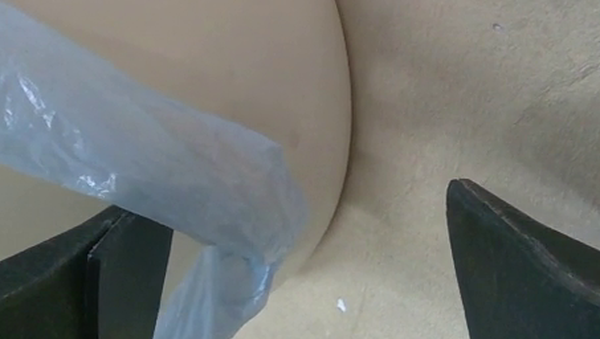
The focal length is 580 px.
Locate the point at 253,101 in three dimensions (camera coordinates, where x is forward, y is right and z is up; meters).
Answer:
(0.164, -0.013, 0.020)

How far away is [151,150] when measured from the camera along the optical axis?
0.114m

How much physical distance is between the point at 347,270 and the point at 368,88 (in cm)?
8.0

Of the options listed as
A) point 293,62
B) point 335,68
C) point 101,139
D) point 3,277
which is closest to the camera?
point 3,277

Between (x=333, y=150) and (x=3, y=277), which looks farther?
(x=333, y=150)

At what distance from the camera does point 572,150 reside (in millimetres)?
150

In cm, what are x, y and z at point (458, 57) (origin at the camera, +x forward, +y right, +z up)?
(17.2, 4.8, 3.4)

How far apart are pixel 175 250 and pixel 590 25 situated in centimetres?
12.2

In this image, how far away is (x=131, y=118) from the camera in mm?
112

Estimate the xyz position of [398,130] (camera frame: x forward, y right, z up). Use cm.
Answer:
(20.0, 3.4, 1.4)

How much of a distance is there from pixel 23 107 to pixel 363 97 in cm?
13.1

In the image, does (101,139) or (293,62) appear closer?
(101,139)

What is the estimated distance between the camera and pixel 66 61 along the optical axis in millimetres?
108

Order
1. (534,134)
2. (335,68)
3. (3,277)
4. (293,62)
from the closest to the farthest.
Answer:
(3,277) < (534,134) < (293,62) < (335,68)

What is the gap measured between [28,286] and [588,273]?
3.17 inches

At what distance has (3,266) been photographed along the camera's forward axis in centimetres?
9.3

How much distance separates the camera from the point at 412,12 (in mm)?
183

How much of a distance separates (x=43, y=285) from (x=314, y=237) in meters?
0.148

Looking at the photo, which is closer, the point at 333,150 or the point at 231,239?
the point at 231,239

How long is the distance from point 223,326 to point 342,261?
86mm

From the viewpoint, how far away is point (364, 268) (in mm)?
232

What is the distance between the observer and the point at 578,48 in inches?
5.58

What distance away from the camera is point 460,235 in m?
0.138
